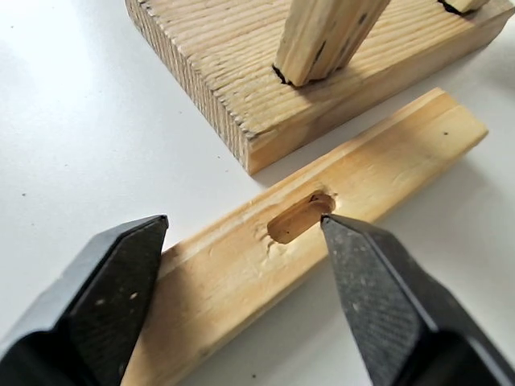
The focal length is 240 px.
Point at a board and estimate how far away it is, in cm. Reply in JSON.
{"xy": [222, 277], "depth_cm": 8.7}
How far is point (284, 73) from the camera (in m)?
0.11
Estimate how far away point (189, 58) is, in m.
0.12
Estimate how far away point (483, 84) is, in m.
0.16
